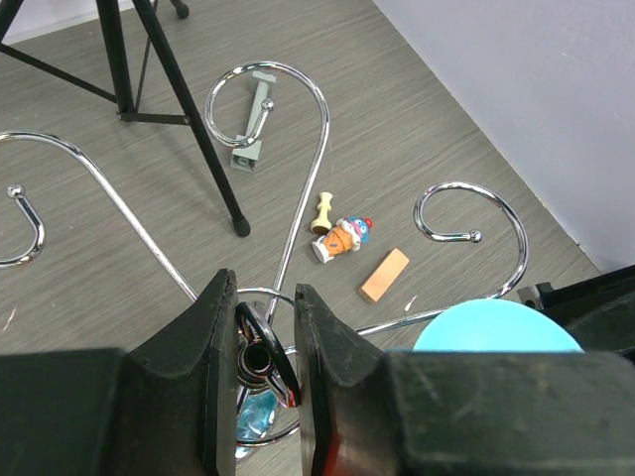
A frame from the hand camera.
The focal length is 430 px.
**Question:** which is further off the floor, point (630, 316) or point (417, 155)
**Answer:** Point (630, 316) is higher.

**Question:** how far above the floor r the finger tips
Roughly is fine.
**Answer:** The tips are 34 centimeters up.

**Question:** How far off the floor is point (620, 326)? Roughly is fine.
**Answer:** Its height is 34 centimeters.

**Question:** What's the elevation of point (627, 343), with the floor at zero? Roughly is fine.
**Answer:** Its height is 34 centimeters.

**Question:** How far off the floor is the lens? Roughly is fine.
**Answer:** It's 48 centimeters up.

